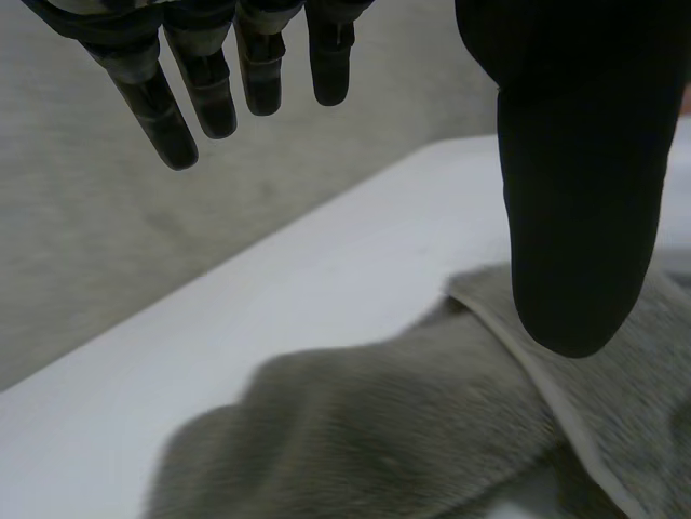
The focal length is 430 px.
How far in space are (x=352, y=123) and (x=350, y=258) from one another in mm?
399

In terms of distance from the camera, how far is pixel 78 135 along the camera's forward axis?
56.1cm

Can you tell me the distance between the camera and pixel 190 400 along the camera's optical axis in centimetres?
38.3

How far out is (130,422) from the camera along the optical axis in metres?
0.38

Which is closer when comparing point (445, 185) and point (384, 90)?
point (445, 185)

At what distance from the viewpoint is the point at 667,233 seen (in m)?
0.36

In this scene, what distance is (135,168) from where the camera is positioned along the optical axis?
0.61 m

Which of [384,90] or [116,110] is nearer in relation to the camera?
[116,110]

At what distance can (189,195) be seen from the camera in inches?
26.06

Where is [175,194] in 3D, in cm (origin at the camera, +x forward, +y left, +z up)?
(64.9, 26.3, 10.6)

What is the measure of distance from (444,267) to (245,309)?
240mm

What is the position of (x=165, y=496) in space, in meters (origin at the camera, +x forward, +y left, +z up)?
(0.285, 0.123, -0.159)

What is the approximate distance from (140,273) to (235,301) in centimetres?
19.0

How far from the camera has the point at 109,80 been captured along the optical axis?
1.875ft

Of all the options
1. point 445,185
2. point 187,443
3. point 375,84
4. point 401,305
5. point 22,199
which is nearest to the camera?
point 187,443

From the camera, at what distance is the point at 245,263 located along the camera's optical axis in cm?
66.3

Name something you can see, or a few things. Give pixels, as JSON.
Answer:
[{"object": "towel", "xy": [409, 431]}]
